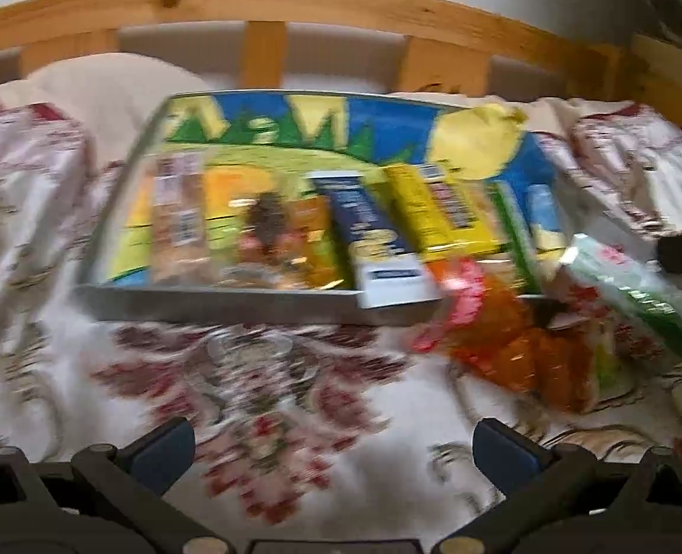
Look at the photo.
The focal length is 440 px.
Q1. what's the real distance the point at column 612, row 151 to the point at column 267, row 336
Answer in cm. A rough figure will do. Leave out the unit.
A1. 38

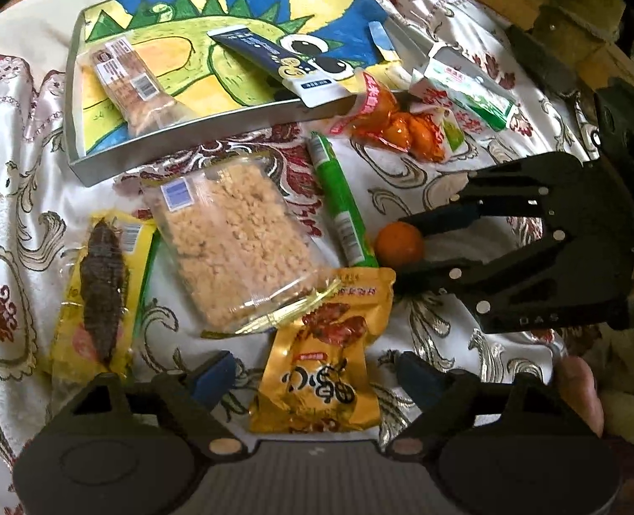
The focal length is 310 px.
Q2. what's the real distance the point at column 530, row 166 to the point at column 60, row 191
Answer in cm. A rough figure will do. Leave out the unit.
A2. 33

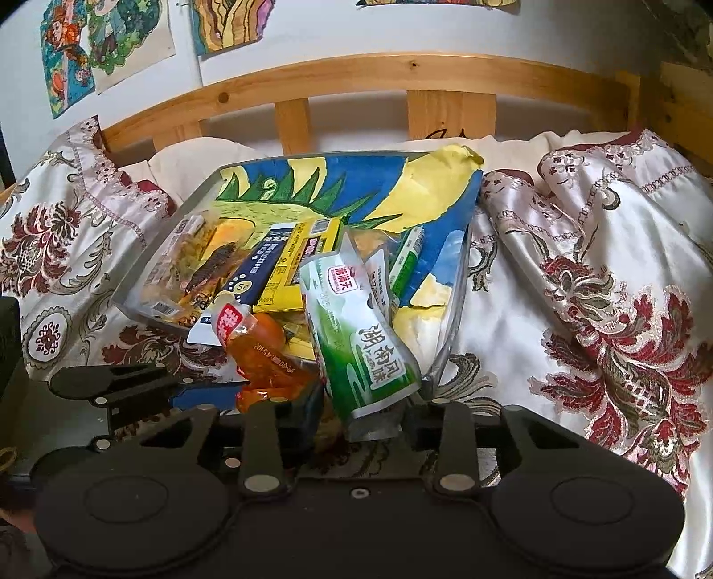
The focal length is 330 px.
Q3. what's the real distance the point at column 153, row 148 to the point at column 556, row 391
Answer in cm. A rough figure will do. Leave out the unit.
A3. 70

